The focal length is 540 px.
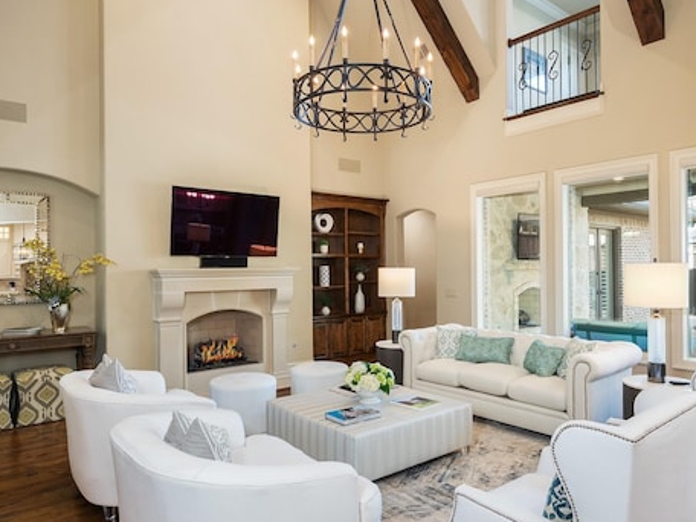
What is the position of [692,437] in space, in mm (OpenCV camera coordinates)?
(1254, 642, 1947)

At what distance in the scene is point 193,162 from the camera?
625 centimetres

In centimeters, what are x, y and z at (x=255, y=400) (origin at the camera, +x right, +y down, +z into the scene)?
(-79, 120, 463)

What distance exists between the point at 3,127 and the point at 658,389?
19.7ft

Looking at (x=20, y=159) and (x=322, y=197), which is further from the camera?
(x=322, y=197)

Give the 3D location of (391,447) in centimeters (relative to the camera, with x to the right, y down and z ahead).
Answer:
(29, 123, 356)

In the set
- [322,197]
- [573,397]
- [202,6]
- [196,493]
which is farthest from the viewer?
[322,197]

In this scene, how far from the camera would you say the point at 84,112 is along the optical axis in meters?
5.82

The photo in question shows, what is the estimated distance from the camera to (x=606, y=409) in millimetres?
4334

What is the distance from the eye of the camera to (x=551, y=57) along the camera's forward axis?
6465 mm

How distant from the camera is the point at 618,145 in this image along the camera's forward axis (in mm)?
5609

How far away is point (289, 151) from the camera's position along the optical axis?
699 cm

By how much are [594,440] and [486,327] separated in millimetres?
5463

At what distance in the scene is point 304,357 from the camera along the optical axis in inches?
280

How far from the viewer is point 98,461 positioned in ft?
10.2

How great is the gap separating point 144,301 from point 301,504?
461cm

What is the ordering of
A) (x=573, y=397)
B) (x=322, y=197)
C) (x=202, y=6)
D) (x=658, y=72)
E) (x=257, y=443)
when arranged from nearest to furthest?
1. (x=257, y=443)
2. (x=573, y=397)
3. (x=658, y=72)
4. (x=202, y=6)
5. (x=322, y=197)

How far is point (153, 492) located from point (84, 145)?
196 inches

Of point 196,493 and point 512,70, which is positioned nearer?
point 196,493

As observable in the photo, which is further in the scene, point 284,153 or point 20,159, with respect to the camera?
point 284,153

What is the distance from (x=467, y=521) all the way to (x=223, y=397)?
291 centimetres

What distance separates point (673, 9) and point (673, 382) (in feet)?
12.0

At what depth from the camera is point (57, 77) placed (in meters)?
5.66
